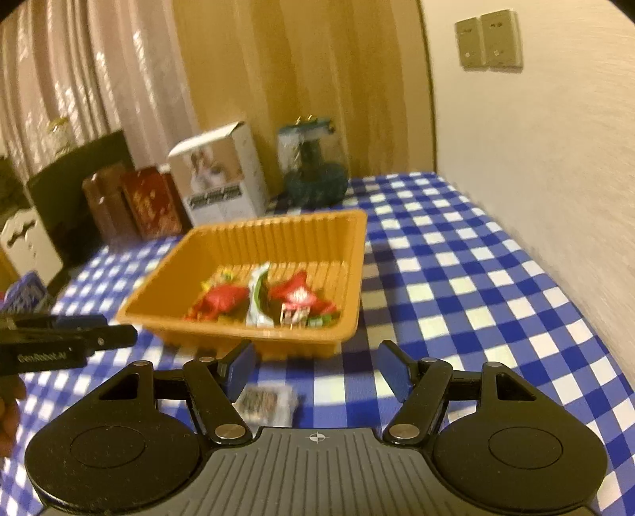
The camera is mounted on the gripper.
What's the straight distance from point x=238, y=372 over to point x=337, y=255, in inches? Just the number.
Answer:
12.2
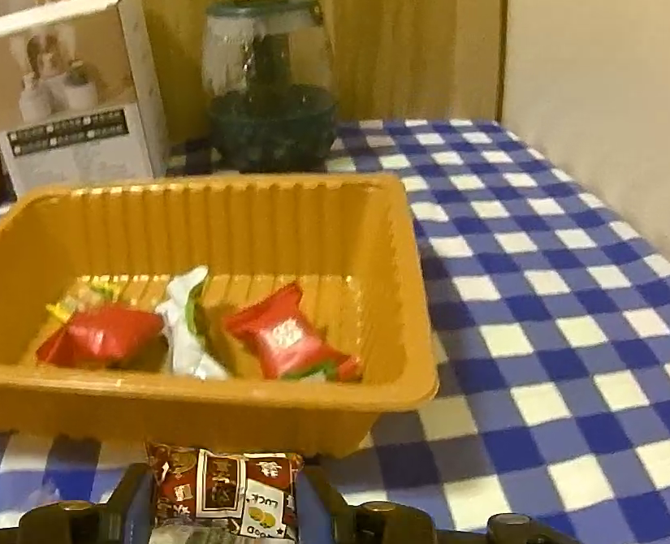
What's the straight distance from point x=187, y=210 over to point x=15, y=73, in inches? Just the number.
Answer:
8.4
